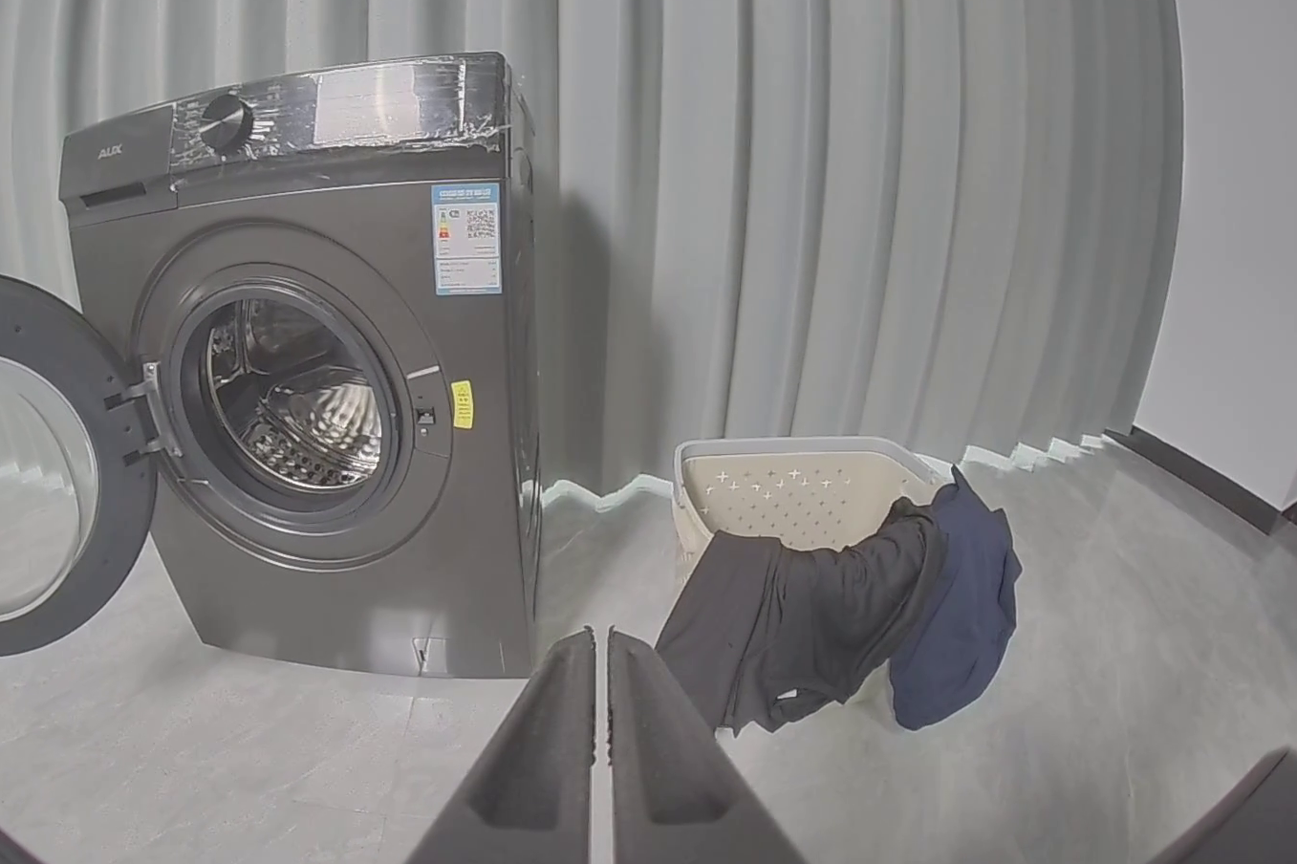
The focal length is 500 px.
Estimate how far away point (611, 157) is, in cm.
94.9
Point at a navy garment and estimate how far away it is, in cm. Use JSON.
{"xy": [944, 663], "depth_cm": 50.1}
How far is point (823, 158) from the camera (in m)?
1.01
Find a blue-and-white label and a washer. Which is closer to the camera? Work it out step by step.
Blue-and-white label: pixel (466, 209), depth ≈ 46.8 cm
Washer: pixel (294, 378), depth ≈ 84.1 cm
Depths: 46.8 < 84.1
Closer: blue-and-white label
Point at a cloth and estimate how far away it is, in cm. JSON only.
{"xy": [772, 633], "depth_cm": 49.3}
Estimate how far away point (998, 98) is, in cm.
94.4
